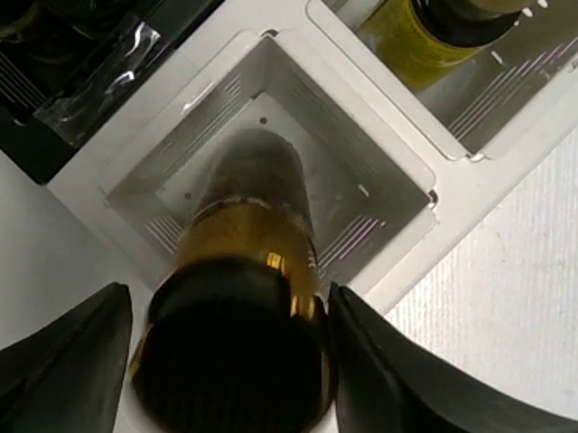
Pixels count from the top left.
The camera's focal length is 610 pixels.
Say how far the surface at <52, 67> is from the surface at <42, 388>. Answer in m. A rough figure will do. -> 0.20m
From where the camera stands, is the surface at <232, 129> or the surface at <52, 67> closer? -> the surface at <52, 67>
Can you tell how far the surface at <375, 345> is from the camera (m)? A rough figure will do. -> 0.11m
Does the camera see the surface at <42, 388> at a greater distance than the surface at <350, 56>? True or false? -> false
